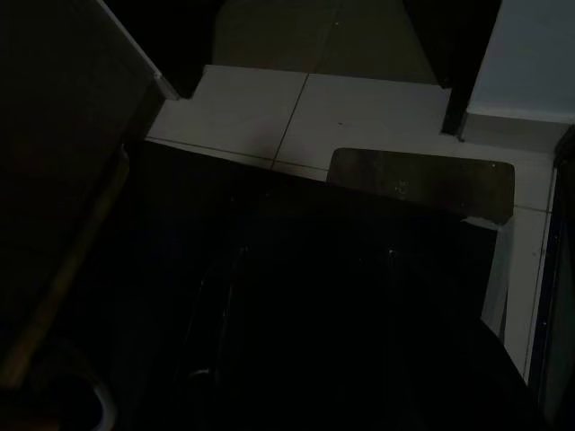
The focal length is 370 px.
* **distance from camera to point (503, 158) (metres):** 0.795
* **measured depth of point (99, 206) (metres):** 0.982
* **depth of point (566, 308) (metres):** 0.665
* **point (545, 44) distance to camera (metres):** 0.567
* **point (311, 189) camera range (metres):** 0.881
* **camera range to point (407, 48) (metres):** 1.000
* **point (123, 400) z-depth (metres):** 0.807
